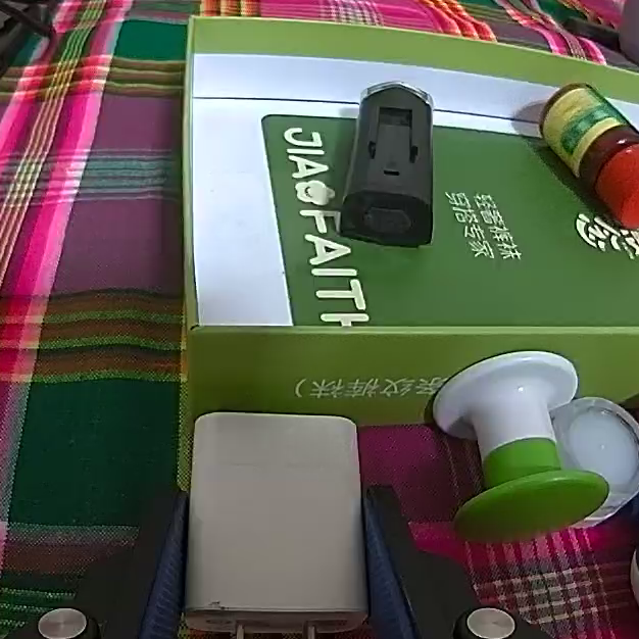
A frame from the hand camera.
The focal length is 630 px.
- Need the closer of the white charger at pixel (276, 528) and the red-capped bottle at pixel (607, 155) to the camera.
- Going with the white charger.
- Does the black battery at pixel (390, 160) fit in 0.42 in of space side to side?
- No
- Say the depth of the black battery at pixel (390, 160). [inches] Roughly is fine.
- Roughly 7 in.
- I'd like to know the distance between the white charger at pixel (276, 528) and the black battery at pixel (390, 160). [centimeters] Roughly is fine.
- It's about 11 cm.
